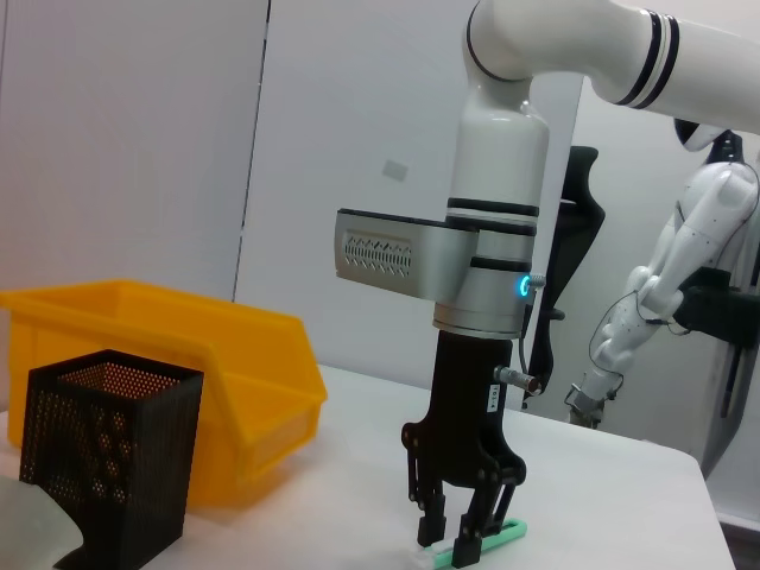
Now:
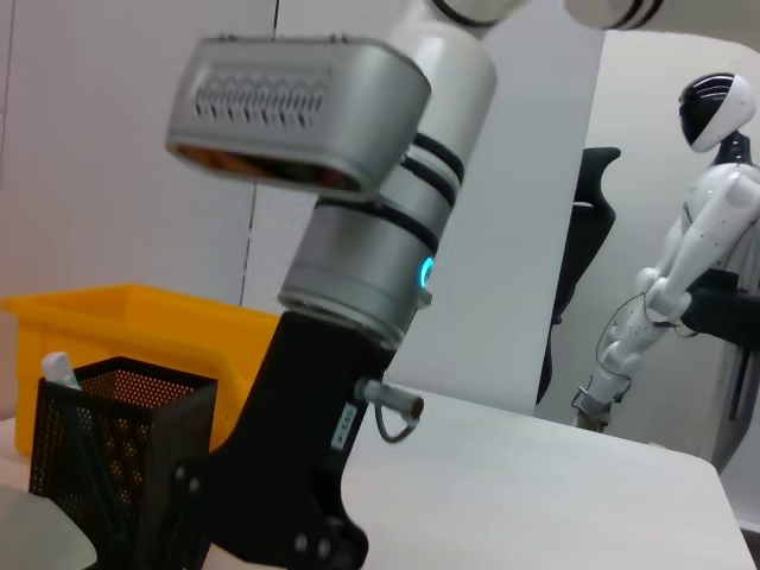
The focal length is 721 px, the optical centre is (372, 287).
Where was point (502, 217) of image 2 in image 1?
hidden
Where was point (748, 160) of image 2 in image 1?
[740, 159]
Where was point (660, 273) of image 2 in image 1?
[653, 271]
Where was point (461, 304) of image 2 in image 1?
hidden
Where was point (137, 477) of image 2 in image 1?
[124, 466]
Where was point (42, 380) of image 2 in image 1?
[31, 372]
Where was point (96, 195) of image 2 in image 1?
[88, 192]
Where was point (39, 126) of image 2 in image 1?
[32, 124]
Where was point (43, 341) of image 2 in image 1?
[34, 335]
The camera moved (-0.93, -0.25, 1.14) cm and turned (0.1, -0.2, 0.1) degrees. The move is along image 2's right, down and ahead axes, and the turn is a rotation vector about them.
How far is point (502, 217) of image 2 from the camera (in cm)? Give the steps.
Match in image 1: hidden, so can't triangulate
Depth ≈ 85.9 cm
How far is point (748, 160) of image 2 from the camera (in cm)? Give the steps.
Match in image 1: (740, 159)
Lens distortion: small
With the camera's turn undone = (740, 159) rotated by (-0.1, 0.2, -0.1) degrees = (743, 159)
Disparity in x = 743 - 748 = -5 px, too small to triangulate
Depth ≈ 190.5 cm
